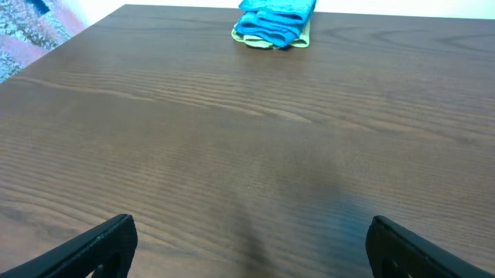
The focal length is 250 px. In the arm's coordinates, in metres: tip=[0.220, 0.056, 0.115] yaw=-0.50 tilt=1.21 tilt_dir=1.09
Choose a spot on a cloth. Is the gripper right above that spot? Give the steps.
Cloth: at (274, 19)
Going straight down, the gripper lands: below the picture
Offset right in the picture ~ 0.037 m
Offset up in the picture ~ 0.386 m
Picture right, in the arm's axes = (cos(yaw), sin(yaw)) = (cos(-0.50), sin(-0.50)) = (0.878, -0.479)
Picture up, in the arm's axes = (-sin(yaw), cos(yaw)) = (0.479, 0.878)
Move = offset right * picture right + offset up * picture up = 0.037 * (0.878, -0.479) + 0.386 * (0.479, 0.878) = (0.217, 0.321) m
Target = tip + move = (0.220, 0.056) + (0.217, 0.321) = (0.437, 0.377) m
Distance to move = sqrt(0.217**2 + 0.321**2) = 0.387 m
Lined up (within 0.02 m)? 0.387 >= 0.02, so no
